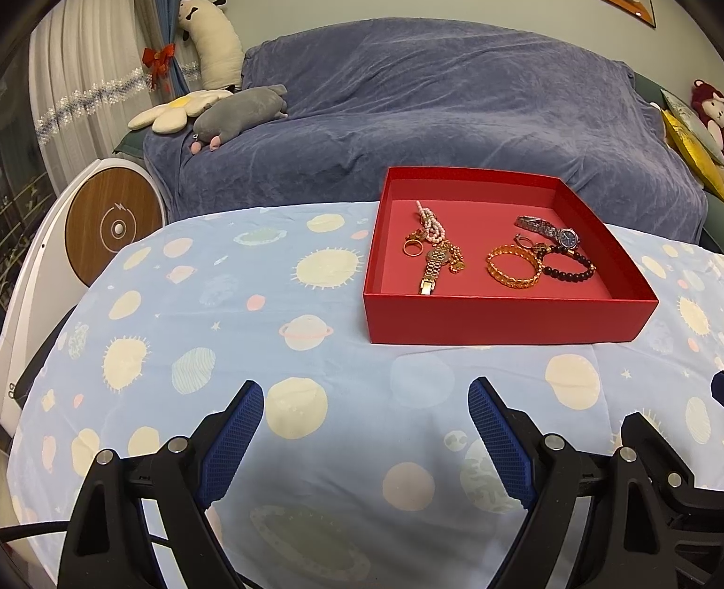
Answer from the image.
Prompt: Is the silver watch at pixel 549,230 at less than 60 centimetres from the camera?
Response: yep

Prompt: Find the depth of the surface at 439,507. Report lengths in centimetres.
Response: ~12.2 centimetres

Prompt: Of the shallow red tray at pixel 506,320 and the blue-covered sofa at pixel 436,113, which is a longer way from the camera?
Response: the blue-covered sofa

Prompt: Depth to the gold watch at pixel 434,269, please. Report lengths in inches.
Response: ~10.0 inches

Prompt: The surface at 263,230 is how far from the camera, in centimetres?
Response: ~36.2 centimetres

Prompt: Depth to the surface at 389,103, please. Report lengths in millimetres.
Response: ~946 millimetres

